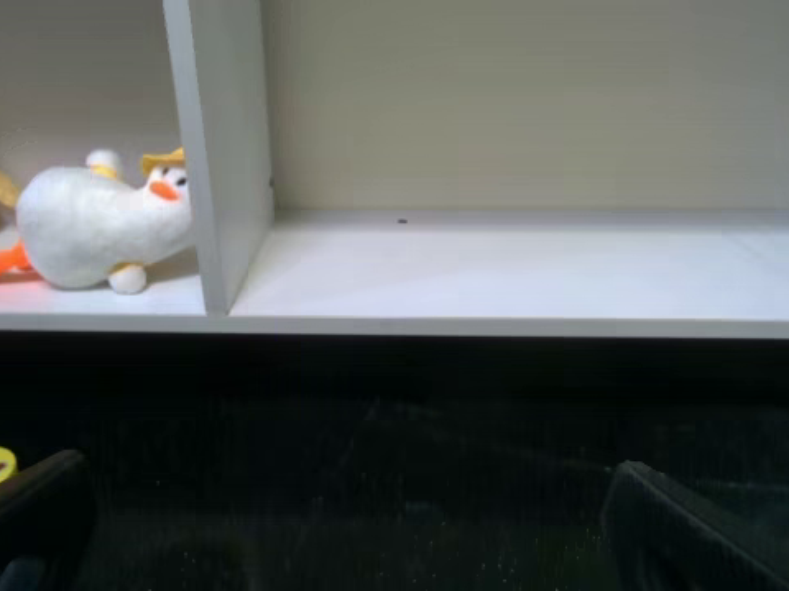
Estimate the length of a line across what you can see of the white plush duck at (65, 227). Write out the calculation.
Actual size ≈ 7.6 cm
Opposite edges: (63, 167), (68, 287)
Size in the image = √((68 - 63)² + (287 - 167)²) = 120 px
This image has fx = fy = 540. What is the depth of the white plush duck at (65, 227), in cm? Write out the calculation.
Distance = focal length · actual size / size in the image = 540 · 7.6 / 120 = 34.2 cm
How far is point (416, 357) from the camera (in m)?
0.411
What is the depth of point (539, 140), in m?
0.441
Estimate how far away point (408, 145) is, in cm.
44.7
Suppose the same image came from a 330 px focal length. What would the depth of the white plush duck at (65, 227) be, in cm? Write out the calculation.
Distance = focal length · actual size / size in the image = 330 · 7.6 / 120 = 20.9 cm
